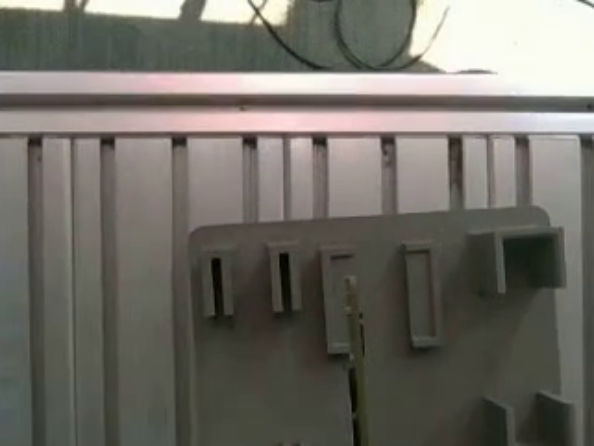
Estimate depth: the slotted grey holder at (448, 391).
0.408 m

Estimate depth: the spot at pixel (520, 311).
0.414 m

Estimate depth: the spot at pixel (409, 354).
0.408 m

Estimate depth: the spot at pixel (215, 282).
0.396 m

